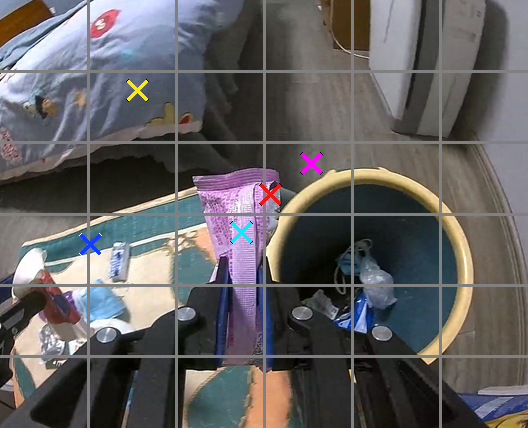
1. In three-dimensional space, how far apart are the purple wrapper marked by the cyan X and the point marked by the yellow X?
34.8 cm
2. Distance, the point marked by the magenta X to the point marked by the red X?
58.3 cm
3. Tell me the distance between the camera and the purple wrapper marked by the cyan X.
11.9 cm
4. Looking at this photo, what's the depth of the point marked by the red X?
12.9 cm
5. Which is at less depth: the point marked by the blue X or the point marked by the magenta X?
The point marked by the blue X
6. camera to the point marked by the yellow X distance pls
33.1 cm
